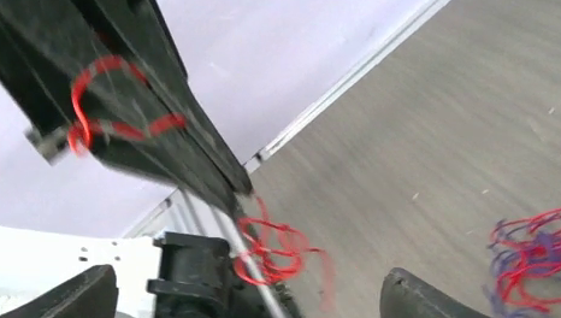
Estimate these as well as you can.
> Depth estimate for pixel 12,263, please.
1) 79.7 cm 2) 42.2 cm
2)
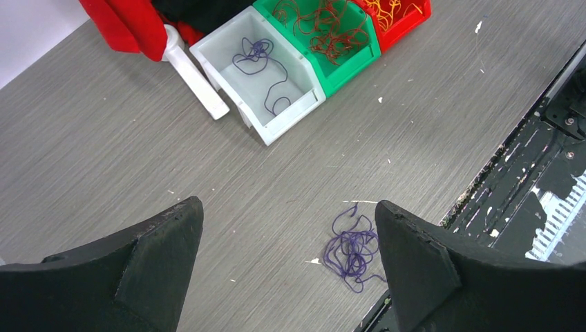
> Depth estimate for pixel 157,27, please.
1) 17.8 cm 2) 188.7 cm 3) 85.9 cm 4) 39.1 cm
4)
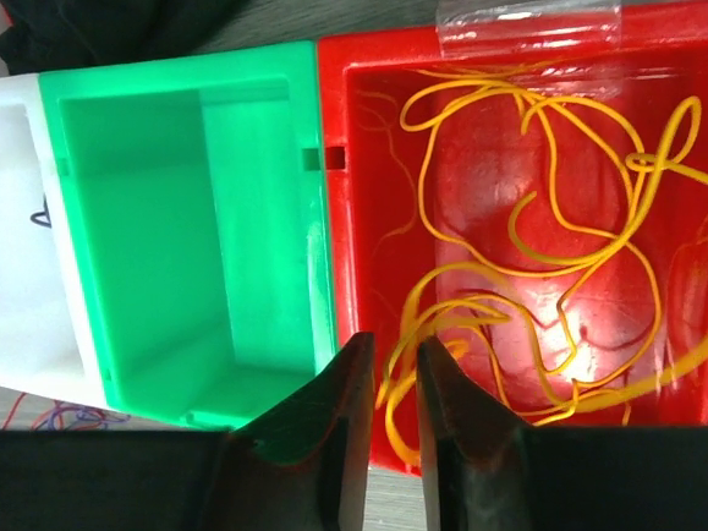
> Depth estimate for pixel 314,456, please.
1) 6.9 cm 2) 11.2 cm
1)
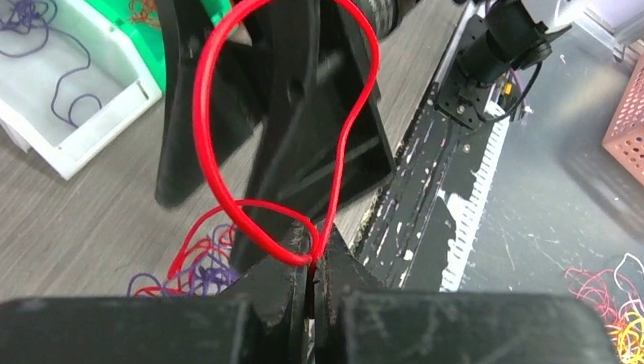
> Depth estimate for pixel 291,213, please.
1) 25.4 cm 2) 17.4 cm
2)
